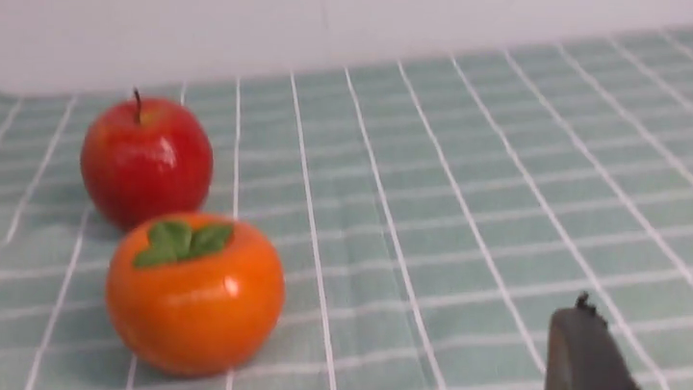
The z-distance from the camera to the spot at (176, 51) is 77.8 centimetres.
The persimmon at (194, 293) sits 38.7 centimetres from the camera.
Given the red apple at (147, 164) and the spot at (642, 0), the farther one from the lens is the spot at (642, 0).
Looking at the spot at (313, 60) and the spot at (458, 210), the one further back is the spot at (313, 60).
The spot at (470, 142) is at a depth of 62.2 centimetres.
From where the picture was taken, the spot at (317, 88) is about 75.3 centimetres away.
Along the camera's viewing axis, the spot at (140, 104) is 52.3 centimetres out.
